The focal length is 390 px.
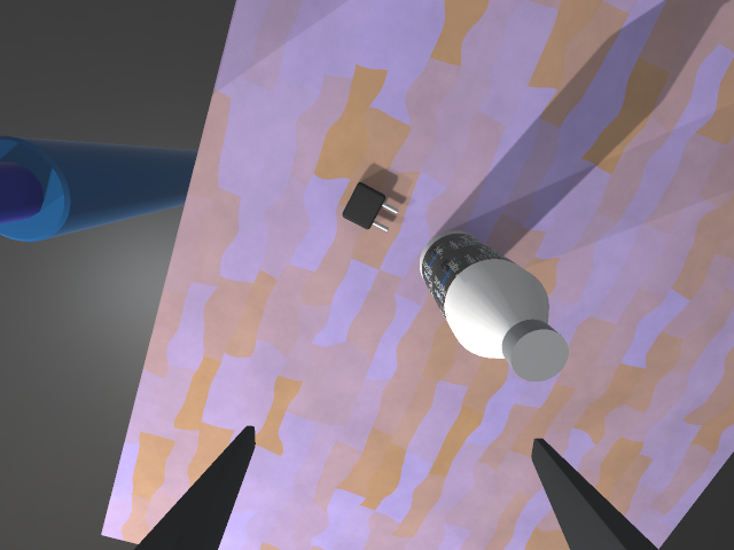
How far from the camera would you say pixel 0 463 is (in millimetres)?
1147

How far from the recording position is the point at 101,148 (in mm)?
411

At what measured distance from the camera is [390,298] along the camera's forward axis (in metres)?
0.390

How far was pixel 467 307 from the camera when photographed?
241 mm

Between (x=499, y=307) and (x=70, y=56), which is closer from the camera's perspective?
(x=499, y=307)

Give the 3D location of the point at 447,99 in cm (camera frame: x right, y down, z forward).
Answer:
(7.1, -15.4, 33.9)

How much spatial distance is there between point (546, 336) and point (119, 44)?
1057 mm

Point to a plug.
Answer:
(366, 206)

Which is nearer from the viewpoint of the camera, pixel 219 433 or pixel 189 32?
pixel 219 433

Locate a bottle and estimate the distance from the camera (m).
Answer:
(493, 305), 0.227 m

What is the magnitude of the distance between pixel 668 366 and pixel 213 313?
0.486m

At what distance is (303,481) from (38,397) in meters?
1.068

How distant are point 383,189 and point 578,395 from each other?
31.3 cm

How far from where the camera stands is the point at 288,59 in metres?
0.327

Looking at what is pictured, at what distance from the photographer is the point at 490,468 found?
0.452m

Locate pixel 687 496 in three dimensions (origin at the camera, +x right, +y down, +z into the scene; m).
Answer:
(0.391, 0.271, 0.472)

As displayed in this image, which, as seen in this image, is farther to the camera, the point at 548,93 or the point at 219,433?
the point at 219,433

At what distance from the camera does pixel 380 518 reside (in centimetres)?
46.9

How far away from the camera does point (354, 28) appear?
0.322 metres
